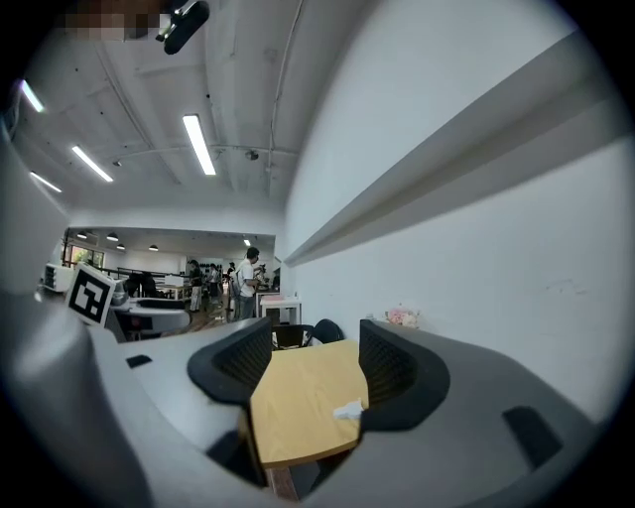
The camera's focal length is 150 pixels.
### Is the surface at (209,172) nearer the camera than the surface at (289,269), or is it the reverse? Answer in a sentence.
Between the surface at (289,269) and the surface at (209,172), the nearer to the camera turns out to be the surface at (209,172).

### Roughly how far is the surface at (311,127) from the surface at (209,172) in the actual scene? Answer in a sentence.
The segment joining the surface at (311,127) and the surface at (209,172) has a length of 1.89 m.

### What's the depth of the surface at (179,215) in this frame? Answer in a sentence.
Along the camera's viewing axis, the surface at (179,215) is 2.82 m out.

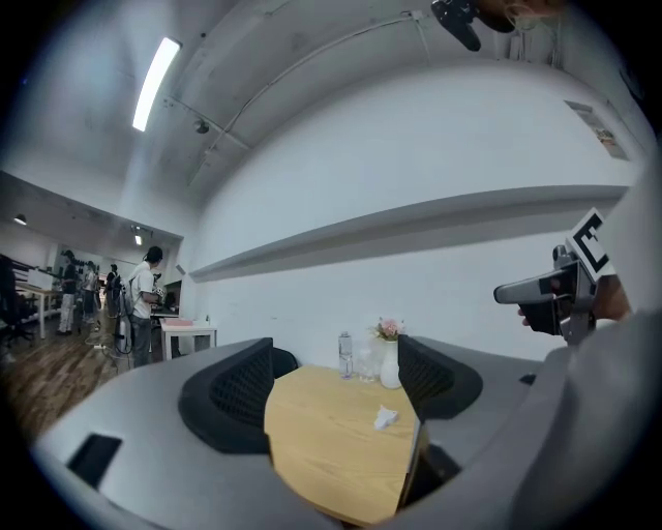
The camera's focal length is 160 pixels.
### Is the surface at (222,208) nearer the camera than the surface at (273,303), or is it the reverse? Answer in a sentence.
Between the surface at (273,303) and the surface at (222,208), the nearer to the camera turns out to be the surface at (273,303).

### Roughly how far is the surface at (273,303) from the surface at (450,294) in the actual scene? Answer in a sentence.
The segment joining the surface at (273,303) and the surface at (450,294) has a length of 1.08 m.

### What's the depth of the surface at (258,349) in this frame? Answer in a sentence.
Along the camera's viewing axis, the surface at (258,349) is 0.07 m out.

